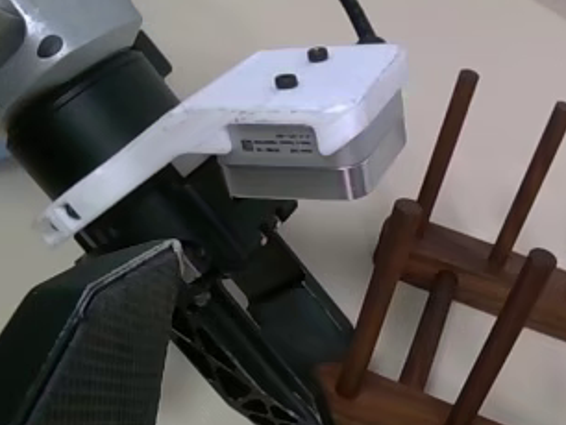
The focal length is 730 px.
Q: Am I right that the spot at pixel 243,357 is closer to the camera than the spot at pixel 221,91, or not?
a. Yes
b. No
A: b.
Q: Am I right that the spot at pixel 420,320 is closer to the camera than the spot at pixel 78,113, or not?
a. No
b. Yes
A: a.
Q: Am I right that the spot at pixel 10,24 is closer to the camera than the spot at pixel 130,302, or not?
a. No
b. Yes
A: a.
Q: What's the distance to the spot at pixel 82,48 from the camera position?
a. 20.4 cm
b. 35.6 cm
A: a.
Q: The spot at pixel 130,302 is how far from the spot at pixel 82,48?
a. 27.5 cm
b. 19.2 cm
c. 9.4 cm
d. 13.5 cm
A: d.
